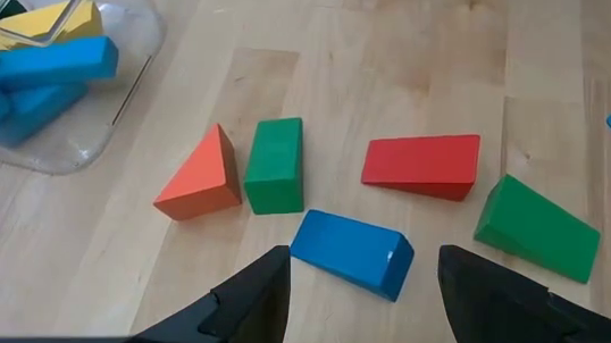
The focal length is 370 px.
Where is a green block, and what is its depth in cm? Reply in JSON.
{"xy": [274, 166], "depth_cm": 20.7}
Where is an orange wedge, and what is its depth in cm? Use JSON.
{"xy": [201, 178], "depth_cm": 20.0}
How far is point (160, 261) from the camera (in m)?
0.21
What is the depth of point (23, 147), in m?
0.25
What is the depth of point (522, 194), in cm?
18.5
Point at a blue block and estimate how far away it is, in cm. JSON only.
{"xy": [350, 253], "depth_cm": 18.8}
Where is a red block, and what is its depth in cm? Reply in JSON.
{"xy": [421, 166], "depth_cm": 20.2}
